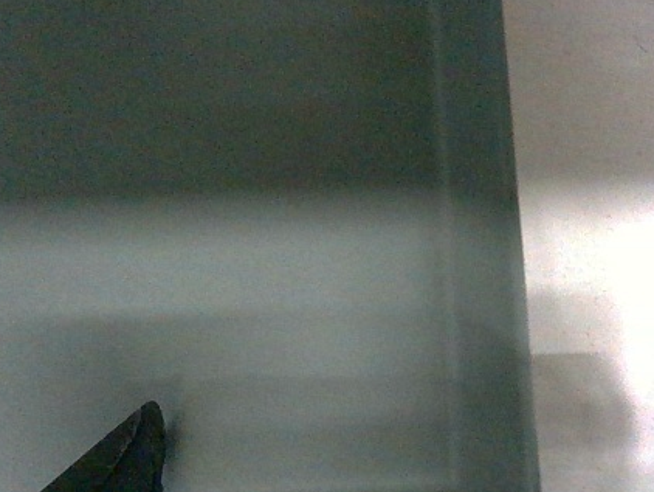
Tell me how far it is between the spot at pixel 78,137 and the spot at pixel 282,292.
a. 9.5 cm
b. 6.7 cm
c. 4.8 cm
c.

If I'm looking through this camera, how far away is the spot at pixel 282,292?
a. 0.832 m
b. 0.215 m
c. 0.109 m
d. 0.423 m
c.

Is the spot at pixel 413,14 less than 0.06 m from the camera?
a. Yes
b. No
b.

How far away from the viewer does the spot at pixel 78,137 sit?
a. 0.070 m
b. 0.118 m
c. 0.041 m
b.

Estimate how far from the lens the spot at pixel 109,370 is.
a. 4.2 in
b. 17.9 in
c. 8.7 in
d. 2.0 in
a.

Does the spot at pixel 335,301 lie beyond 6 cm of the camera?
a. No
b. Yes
b.

